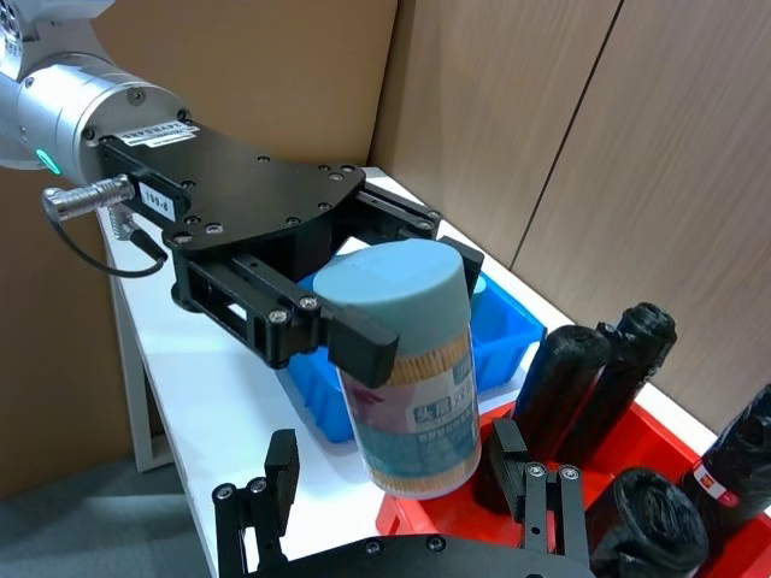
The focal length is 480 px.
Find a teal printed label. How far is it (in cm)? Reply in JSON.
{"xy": [416, 428], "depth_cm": 15.2}
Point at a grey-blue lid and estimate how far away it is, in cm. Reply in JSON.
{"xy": [407, 283], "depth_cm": 14.0}
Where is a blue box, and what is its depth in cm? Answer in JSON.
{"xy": [490, 324], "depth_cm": 51.3}
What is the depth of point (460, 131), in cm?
73.1
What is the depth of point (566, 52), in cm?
56.7
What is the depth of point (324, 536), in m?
0.329
